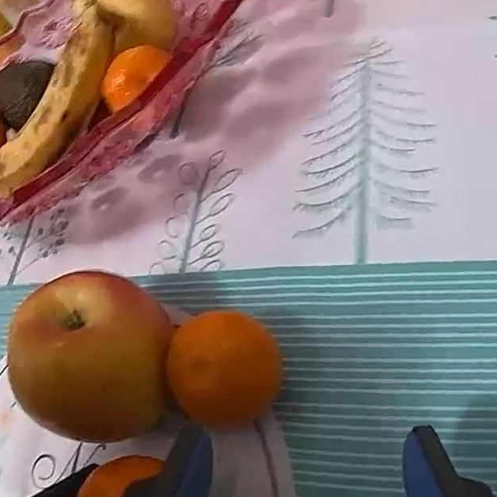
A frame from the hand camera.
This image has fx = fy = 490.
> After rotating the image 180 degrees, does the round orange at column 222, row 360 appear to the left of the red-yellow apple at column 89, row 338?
yes
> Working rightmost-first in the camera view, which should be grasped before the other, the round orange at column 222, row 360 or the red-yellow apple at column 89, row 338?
the round orange
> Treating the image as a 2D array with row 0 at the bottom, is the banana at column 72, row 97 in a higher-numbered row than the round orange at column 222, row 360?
yes
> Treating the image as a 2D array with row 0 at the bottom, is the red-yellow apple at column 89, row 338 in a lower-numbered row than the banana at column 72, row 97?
yes
